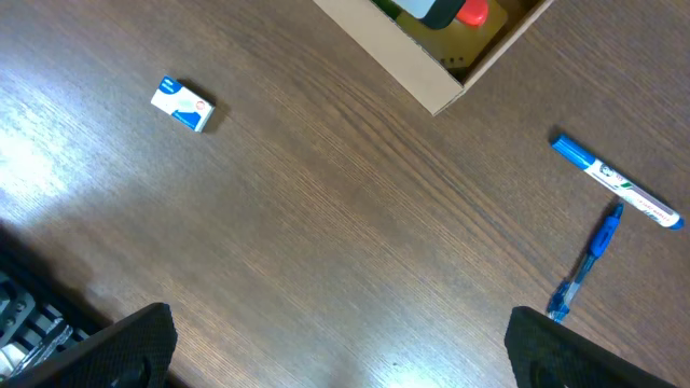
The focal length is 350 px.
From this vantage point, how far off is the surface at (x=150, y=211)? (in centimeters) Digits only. 35.5
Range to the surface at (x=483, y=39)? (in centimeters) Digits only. 31.4
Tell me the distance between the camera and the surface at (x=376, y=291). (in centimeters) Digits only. 34.8
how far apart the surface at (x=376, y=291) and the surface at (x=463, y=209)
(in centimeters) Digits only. 11.7
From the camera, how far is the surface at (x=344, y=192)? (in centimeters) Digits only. 34.4
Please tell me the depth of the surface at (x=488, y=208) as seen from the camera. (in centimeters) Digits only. 33.9
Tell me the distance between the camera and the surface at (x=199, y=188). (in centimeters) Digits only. 35.1
